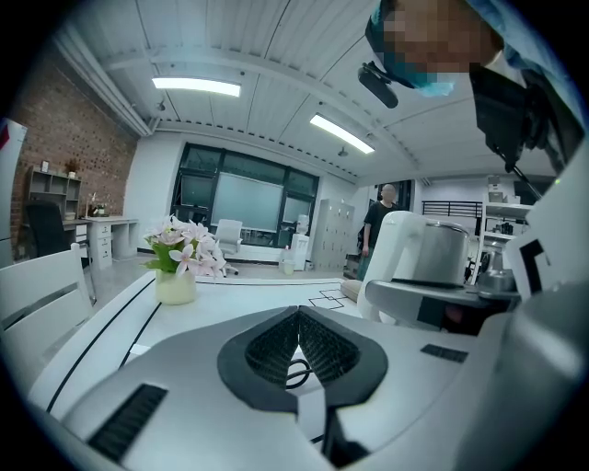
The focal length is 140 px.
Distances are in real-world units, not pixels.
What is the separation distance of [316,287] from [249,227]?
3061 mm

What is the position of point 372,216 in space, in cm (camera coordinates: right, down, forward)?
(101.0, -28.8, 172.2)

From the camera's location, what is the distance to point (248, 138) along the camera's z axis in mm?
2598

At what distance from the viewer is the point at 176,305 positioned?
236 millimetres

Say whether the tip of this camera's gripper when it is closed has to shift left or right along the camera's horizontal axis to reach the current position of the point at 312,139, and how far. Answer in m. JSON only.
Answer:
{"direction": "right", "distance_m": 0.315}

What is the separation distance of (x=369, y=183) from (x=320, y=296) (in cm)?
417.9

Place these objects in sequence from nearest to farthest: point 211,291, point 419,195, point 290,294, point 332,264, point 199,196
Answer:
point 211,291 → point 290,294 → point 199,196 → point 332,264 → point 419,195

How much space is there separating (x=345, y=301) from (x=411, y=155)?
3.33 m

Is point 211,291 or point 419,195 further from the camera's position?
point 419,195

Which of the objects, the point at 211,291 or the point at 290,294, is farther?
the point at 290,294

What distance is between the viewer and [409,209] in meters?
6.02

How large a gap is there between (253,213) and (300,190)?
1426 mm

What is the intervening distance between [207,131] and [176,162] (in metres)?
0.94

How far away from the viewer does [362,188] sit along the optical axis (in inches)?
166.97

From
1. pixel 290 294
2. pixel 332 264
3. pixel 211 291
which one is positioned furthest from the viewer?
pixel 332 264

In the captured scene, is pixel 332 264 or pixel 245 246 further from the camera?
pixel 332 264

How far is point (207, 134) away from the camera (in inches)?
87.55

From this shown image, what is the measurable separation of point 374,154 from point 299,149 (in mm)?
1713

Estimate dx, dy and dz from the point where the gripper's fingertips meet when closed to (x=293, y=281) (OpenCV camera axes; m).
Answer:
(-0.023, 0.124, 0.435)

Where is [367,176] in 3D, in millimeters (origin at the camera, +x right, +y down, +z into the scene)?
(2072, -1820, 3625)

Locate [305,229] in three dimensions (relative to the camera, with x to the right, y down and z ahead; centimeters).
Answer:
(18.7, -19.6, 316.0)

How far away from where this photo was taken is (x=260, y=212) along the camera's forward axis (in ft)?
11.00

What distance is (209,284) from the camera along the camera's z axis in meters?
0.37

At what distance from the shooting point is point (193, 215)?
8.919 feet

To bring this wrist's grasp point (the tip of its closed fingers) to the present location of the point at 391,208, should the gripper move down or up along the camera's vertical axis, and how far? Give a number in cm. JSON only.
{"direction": "up", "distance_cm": 45.5}

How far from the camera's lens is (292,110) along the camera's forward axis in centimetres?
179.5

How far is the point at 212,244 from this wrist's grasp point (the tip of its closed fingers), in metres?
0.28
